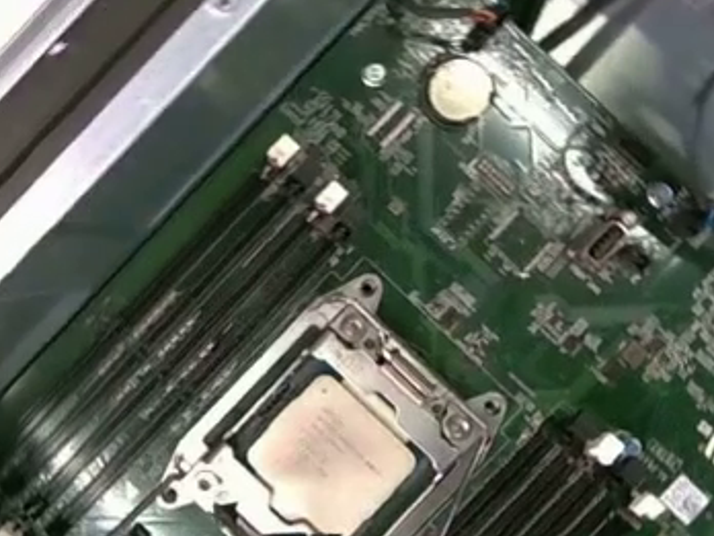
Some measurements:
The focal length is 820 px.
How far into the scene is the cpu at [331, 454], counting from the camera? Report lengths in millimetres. Around 260 mm.
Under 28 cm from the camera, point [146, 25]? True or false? True.
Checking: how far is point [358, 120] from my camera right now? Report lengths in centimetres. Around 26.8 cm.
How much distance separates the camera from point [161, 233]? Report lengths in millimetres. Around 261 mm.
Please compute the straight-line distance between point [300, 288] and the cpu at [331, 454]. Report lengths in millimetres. Around 54 mm.
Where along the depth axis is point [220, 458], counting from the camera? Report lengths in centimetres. Around 25.7 cm.
